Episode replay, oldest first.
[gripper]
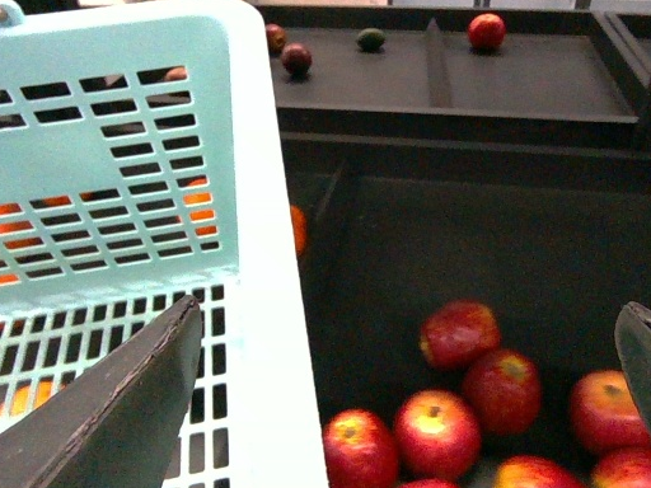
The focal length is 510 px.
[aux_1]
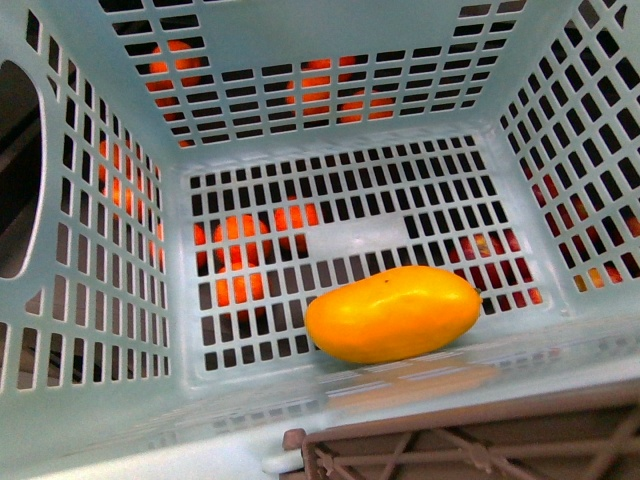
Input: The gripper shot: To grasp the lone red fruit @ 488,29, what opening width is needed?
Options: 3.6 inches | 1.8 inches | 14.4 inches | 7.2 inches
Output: 3.6 inches
